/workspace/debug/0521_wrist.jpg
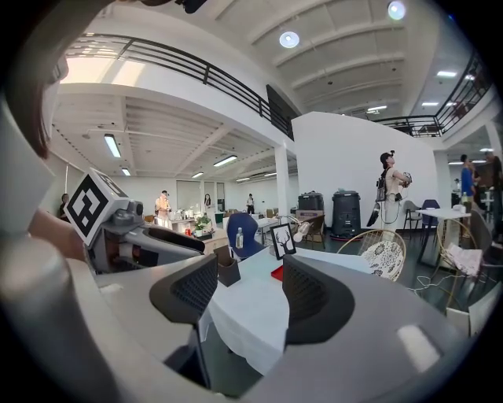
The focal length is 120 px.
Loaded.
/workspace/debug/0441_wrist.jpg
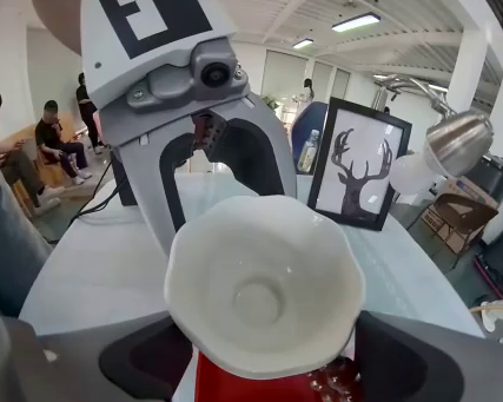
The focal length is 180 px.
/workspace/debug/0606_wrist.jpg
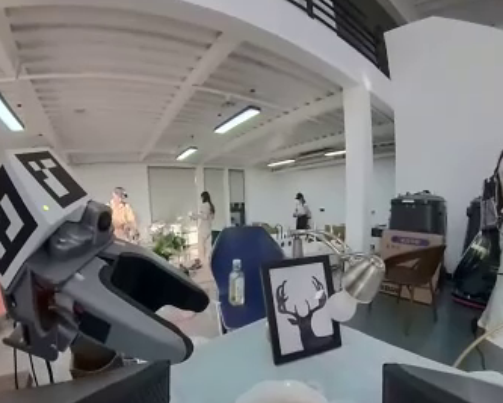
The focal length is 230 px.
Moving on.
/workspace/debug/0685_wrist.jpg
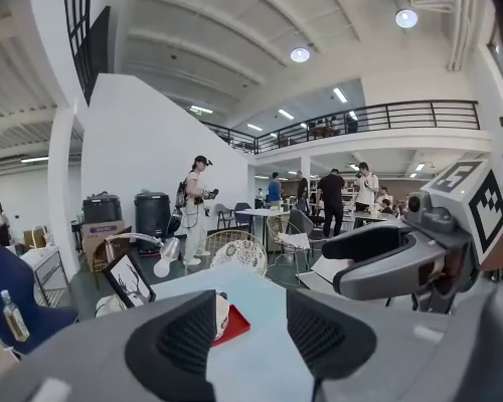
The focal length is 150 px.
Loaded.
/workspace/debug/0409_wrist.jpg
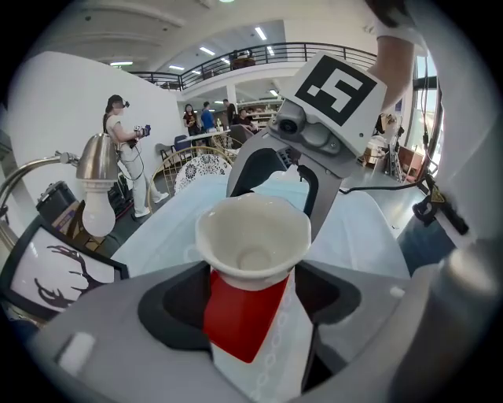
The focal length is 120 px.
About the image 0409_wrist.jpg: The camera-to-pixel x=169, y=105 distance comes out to 2.22 meters.
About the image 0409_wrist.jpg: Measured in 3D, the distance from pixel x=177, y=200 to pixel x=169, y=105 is 3.76 meters.
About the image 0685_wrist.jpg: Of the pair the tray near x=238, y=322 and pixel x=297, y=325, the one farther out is the tray near x=238, y=322.
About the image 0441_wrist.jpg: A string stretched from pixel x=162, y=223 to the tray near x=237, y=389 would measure 0.14 meters.
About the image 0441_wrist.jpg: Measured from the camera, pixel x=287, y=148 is 0.14 meters away.
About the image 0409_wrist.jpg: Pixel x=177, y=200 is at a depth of 0.34 meters.
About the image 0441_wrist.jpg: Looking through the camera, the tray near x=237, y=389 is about 0.10 meters away.
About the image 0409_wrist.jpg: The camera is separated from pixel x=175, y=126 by 2.61 meters.
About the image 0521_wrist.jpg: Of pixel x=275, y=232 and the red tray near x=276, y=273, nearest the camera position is the red tray near x=276, y=273.
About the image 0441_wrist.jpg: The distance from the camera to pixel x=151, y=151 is 0.10 meters.
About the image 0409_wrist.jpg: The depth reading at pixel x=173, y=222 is 0.26 meters.
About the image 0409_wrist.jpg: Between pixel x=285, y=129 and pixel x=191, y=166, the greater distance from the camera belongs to pixel x=191, y=166.
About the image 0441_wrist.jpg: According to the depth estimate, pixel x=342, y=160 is 0.27 meters from the camera.
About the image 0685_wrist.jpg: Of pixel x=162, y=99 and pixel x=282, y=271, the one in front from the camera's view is pixel x=282, y=271.
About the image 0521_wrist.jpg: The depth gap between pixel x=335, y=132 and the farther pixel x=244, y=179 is 3.32 meters.
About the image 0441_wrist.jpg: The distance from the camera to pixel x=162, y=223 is 0.10 meters.
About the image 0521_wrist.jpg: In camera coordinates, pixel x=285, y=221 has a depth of 2.77 meters.
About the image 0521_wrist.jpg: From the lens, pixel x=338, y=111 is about 3.77 meters away.
